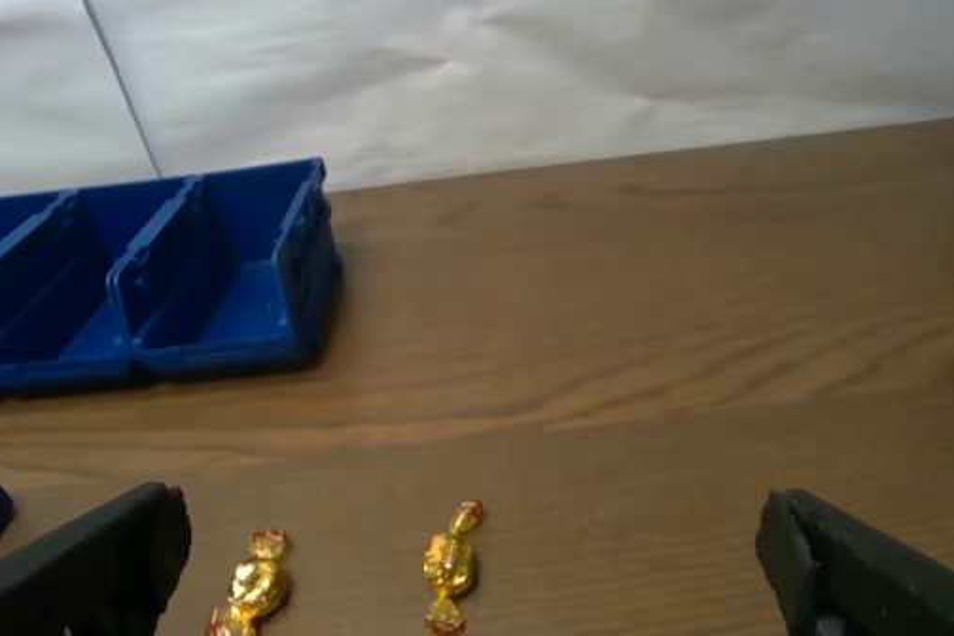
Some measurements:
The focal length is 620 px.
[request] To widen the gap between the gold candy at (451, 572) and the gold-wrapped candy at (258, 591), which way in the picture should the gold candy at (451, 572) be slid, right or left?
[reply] right
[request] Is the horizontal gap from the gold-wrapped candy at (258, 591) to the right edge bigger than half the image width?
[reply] yes
